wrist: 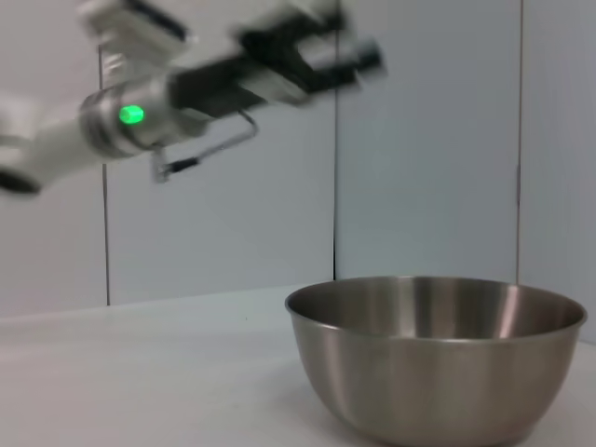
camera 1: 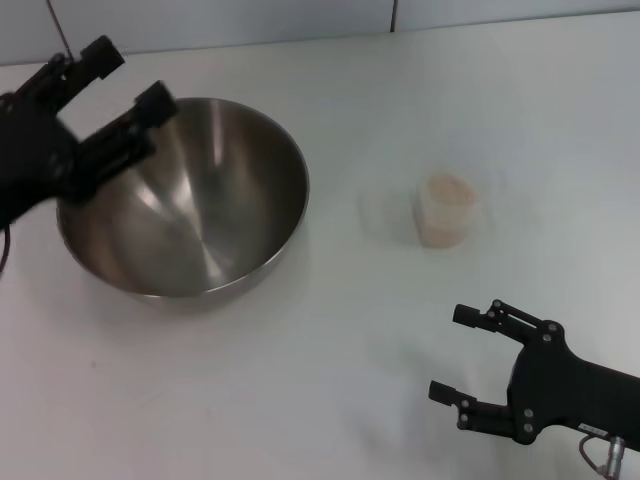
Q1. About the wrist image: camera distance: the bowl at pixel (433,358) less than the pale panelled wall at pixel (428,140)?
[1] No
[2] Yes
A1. [2]

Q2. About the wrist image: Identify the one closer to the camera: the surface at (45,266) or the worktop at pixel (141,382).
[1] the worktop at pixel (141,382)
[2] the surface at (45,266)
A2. [1]

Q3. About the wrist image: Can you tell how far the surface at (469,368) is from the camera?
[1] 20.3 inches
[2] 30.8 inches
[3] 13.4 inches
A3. [3]

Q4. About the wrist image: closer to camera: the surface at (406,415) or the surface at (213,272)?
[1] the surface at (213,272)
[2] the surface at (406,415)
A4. [2]

